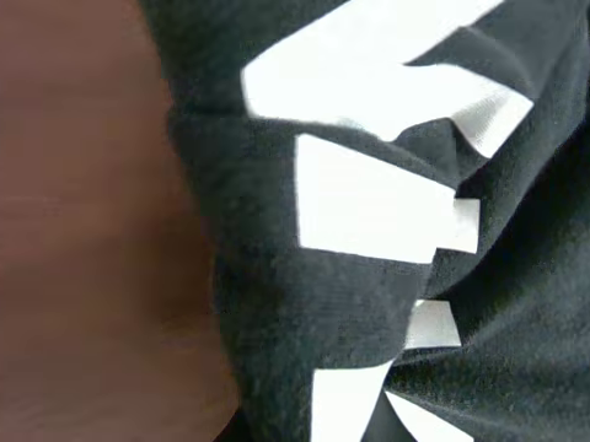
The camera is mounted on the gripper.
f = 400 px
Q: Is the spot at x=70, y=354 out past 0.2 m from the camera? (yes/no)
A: No
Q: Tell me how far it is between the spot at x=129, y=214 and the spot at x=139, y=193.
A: 0.007 m
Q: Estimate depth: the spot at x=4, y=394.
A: It's 0.112 m away.
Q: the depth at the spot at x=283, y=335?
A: Estimated at 0.064 m.
